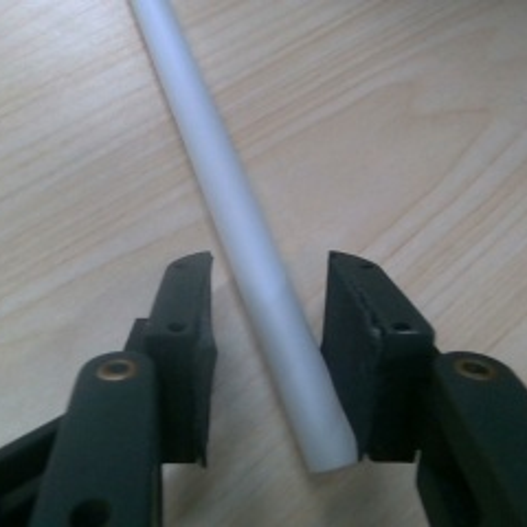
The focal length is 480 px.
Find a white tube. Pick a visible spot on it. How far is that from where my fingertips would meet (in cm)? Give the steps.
Where the fingertips would meet: pixel (264, 295), depth ≈ 11.4 cm
White tube: pixel (319, 422), depth ≈ 9.8 cm
Ahead = object depth - fingertip depth = 9.8 - 11.4 = -1.6 cm
Right of the fingertips ≈ 1.0 cm
Down from the fingertips ≈ 2.5 cm
Straight-line distance = √(ahead² + right² + down²) = √((-1.6)² + 1.0² + 2.5²) = 3.1 cm
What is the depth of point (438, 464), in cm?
6.8
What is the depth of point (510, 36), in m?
0.157
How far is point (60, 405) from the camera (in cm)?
10.6
